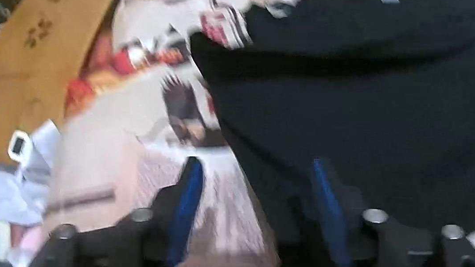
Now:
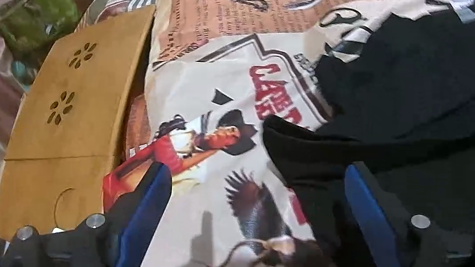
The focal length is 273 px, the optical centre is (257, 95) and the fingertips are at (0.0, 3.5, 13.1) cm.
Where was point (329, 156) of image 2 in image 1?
[238, 64]
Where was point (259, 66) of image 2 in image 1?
[208, 12]
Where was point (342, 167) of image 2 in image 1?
[246, 73]
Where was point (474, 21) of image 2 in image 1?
[393, 3]
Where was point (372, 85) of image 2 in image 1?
[284, 28]
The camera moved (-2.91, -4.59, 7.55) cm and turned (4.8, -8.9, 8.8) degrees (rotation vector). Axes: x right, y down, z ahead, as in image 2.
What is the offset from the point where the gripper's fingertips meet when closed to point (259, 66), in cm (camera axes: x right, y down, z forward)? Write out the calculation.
In image 1: (208, 12)
Lens distortion: too large to triangulate
Depth by eye ≈ 33.7 cm
Right of the camera = (x - centre x) × depth / focal length = (259 - 257) × 33.7 / 273 = 0.2 cm
Down from the camera = (y - centre y) × depth / focal length = (66 - 95) × 33.7 / 273 = -3.6 cm
Offset = (right, down, depth) - fingertips = (0.2, -3.6, 33.7) - (0.0, 3.5, 13.1) = (0.2, -7.1, 20.6) cm
Between the fingers? no
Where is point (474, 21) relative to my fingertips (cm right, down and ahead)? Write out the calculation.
In image 1: (393, 3)
Lens distortion: too large to triangulate
Depth by eye ≈ 20.3 cm
Right of the camera ≈ 21.9 cm
Down from the camera ≈ -7.5 cm
Offset = (right, down, depth) - fingertips = (21.9, -7.5, 20.3) - (0.0, 3.5, 13.1) = (21.9, -11.0, 7.2) cm
Between the fingers? no
